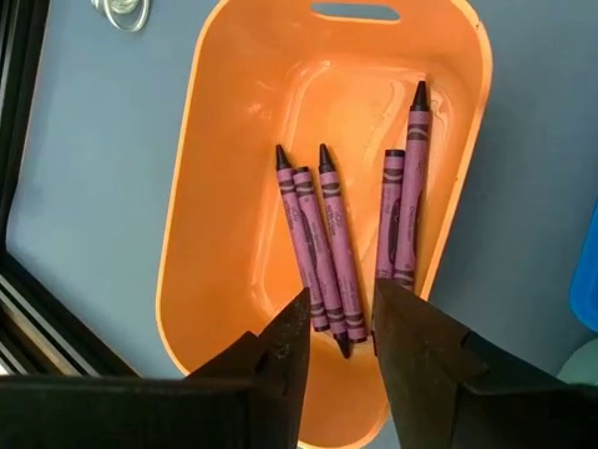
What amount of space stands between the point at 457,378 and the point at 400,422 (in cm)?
3.0

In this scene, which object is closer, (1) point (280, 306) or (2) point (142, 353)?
(1) point (280, 306)

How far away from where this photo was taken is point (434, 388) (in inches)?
2.71

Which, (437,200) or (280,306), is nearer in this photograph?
(437,200)

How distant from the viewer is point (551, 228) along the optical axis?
153 millimetres

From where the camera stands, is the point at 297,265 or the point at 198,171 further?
the point at 297,265

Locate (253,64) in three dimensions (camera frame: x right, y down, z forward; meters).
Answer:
(-0.019, -0.066, 0.168)

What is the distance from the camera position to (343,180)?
0.187m

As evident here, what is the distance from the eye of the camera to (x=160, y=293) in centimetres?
16.8

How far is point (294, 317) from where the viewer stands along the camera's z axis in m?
0.079

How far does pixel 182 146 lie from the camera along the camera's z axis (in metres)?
0.157

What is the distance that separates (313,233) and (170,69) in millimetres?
135

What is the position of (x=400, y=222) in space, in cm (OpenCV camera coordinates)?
(4.3, -0.1, 17.0)

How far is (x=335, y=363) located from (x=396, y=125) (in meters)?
0.110

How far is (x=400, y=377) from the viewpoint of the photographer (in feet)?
0.276

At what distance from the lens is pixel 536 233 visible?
0.156 meters

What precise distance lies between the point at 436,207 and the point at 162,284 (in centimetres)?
11.7

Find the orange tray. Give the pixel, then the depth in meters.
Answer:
[217,250], 0.188 meters
